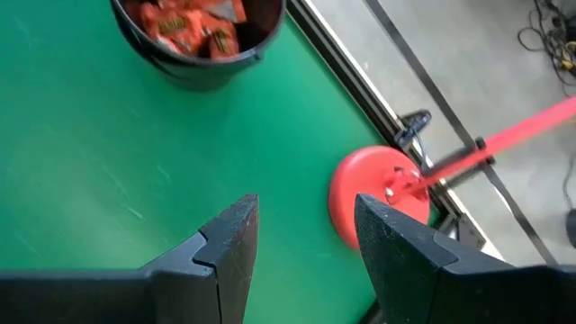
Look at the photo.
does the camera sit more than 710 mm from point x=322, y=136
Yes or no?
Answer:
No.
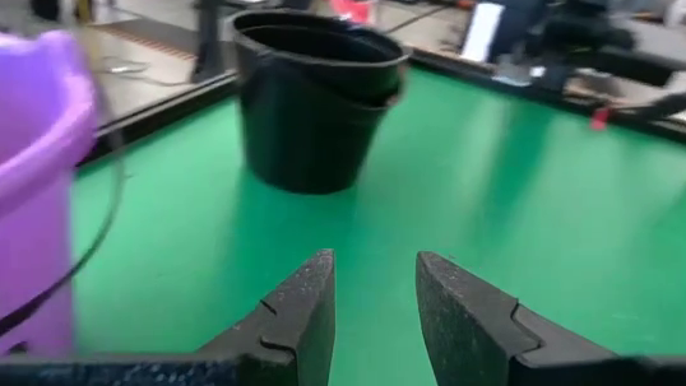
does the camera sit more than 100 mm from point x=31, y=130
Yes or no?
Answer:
Yes.
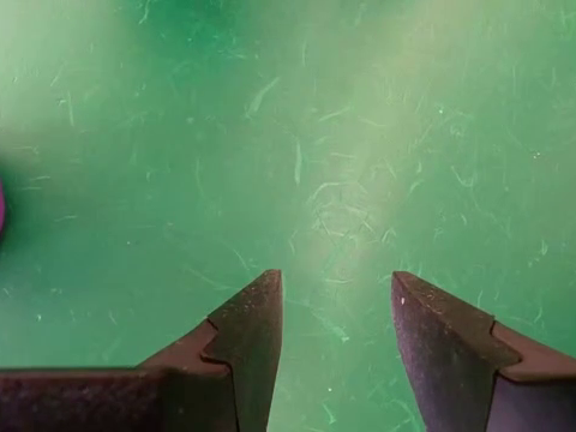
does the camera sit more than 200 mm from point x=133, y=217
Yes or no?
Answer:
Yes.
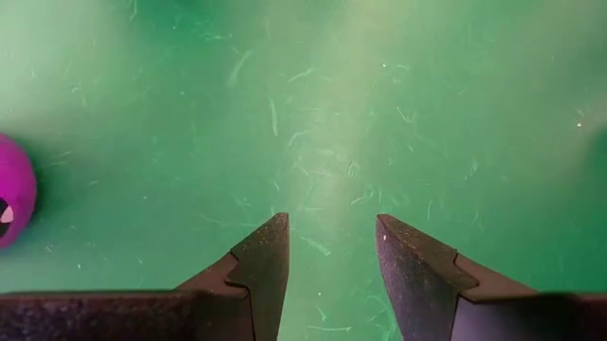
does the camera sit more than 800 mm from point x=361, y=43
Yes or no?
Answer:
No.
